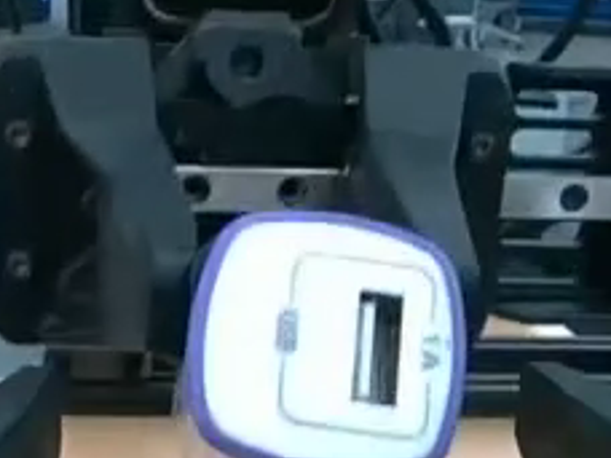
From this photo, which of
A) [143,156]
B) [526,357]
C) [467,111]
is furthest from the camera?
[526,357]

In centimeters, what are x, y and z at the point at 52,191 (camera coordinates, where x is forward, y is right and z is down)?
(15.7, -4.7, -0.7)

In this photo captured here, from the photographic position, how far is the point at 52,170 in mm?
156

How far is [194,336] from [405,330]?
0.023m

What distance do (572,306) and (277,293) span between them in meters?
0.130

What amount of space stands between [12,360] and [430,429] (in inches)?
18.14

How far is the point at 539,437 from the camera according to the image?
0.105 metres

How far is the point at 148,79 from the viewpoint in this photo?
15.5 cm

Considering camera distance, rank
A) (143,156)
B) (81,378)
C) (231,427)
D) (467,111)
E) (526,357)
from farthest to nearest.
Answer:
(526,357), (81,378), (467,111), (143,156), (231,427)

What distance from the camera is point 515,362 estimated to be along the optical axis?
593 mm

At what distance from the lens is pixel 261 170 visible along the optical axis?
0.184 metres

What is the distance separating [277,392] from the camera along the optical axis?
9.1 centimetres

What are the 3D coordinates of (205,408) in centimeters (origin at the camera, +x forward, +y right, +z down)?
(9.0, -1.1, 1.9)

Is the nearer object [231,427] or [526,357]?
[231,427]

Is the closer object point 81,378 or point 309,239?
point 309,239

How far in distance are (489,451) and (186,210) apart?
43.7 centimetres

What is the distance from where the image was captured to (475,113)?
0.564 feet

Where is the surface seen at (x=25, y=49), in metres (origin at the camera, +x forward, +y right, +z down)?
(0.152, -0.051, -0.032)

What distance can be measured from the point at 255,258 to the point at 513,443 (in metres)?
0.472

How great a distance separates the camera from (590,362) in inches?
23.77

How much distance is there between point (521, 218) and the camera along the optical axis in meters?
0.195

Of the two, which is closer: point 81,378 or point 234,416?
point 234,416
